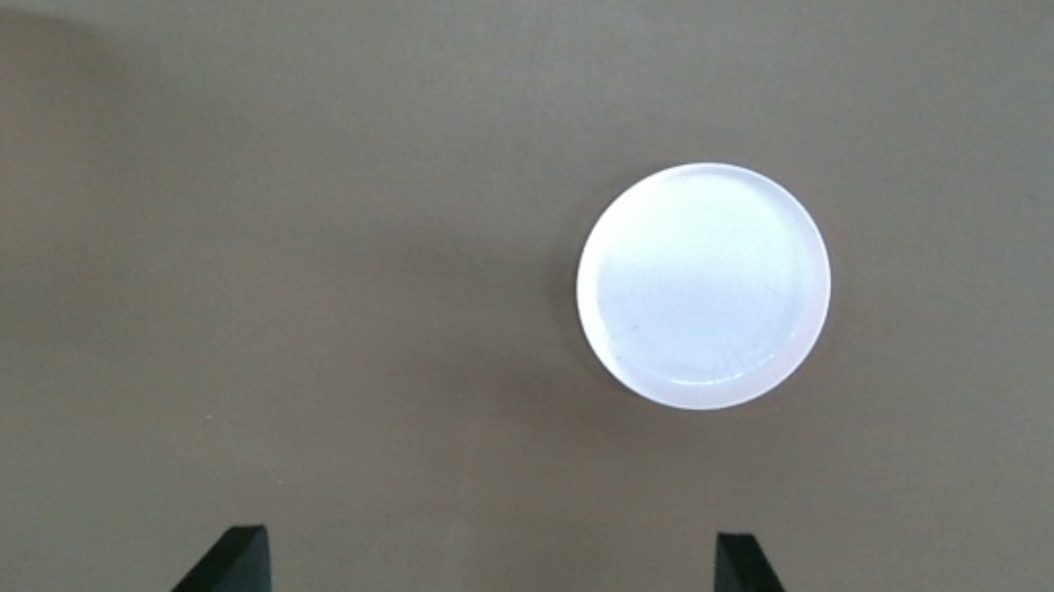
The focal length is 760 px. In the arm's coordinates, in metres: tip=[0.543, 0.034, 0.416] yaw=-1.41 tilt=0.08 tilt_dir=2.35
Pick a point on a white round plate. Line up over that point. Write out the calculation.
White round plate: at (702, 287)
Going straight down, the gripper lands at: (563, 264)
Gap right in the picture ≈ 0.103 m
Gap up in the picture ≈ -0.018 m
Picture right, in the arm's axes = (cos(yaw), sin(yaw)) = (cos(-1.41), sin(-1.41)) = (0.160, -0.987)
Picture up, in the arm's axes = (-sin(yaw), cos(yaw)) = (0.987, 0.160)
Move = gap right * picture right + gap up * picture up = 0.103 * (0.160, -0.987) + (-0.018) * (0.987, 0.160) = (-0.001, -0.105) m
Target = tip + move = (0.543, 0.034) + (-0.001, -0.105) = (0.542, -0.071) m
Length of the move = sqrt((-0.001)^2 + (-0.105)^2) = 0.105 m
Lined up already (within 0.02 m)? 0.105 >= 0.02, so no
